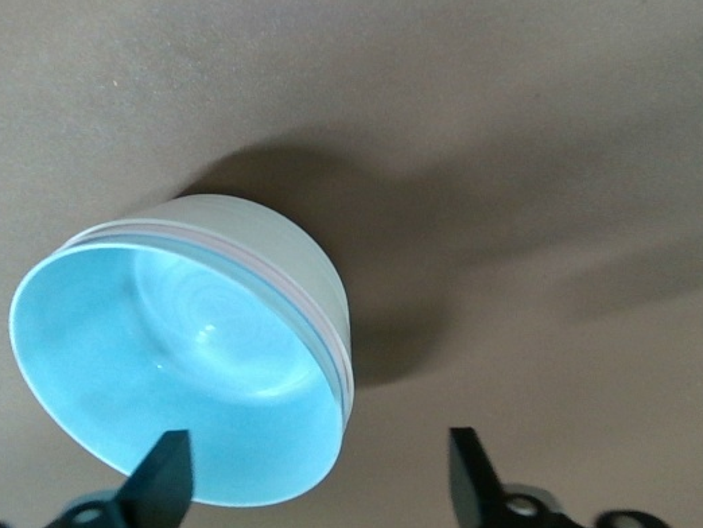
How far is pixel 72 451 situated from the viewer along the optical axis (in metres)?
0.316

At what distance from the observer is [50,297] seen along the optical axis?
17.4 cm

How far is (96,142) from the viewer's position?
0.660 ft

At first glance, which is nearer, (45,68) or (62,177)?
(45,68)

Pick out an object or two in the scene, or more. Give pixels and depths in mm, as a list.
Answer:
- white wall (274,235): 180 mm

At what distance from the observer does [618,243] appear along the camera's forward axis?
180 mm

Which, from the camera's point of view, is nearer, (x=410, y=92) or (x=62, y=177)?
(x=410, y=92)

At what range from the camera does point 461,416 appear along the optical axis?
239 millimetres

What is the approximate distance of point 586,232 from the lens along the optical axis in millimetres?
181

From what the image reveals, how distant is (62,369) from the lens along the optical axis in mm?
193

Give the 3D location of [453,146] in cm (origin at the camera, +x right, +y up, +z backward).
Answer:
(3.4, 4.0, -17.4)

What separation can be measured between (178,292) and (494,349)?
133mm

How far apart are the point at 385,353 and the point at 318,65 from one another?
0.401 ft

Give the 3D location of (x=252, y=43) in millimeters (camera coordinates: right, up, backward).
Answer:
(-33, 72, -170)

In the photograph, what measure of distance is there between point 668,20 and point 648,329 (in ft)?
0.359

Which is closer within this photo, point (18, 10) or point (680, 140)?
point (680, 140)

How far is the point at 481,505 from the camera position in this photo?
11.5 cm

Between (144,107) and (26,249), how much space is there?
102mm
